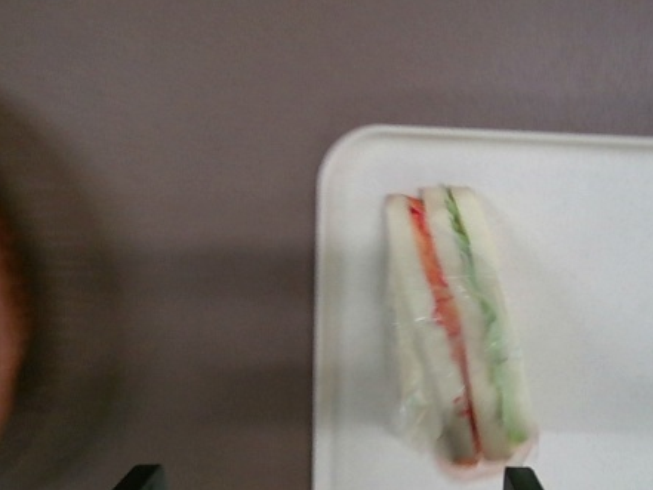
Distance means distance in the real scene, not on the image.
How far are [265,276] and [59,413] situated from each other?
169 millimetres

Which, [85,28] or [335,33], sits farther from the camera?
[85,28]

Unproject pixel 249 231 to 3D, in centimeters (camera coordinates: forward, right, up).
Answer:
(34.0, -4.4, 0.7)

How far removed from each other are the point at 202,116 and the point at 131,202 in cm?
6.7

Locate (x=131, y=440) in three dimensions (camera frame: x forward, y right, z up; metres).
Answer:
(0.375, -0.126, -0.127)

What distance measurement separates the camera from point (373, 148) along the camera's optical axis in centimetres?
31.6

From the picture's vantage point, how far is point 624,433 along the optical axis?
1.022ft

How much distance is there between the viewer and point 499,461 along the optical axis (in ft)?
0.730

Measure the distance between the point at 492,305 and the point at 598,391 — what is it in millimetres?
97

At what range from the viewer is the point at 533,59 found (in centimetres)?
29.7

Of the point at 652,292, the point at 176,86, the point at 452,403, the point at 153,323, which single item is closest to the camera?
the point at 452,403

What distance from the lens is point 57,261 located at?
36.5 cm

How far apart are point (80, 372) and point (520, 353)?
0.273 metres

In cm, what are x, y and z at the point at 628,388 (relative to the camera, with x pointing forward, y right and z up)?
(30.8, 17.3, -8.2)

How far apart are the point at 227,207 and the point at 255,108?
58 mm

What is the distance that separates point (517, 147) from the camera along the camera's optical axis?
0.992 feet

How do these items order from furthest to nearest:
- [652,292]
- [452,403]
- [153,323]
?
[153,323] > [652,292] > [452,403]

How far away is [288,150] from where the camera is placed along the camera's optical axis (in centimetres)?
32.9

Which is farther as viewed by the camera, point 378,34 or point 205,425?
point 205,425

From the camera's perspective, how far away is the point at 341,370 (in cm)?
33.8

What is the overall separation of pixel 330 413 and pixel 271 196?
0.134 metres

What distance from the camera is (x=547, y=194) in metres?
0.302

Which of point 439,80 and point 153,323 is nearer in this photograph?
point 439,80
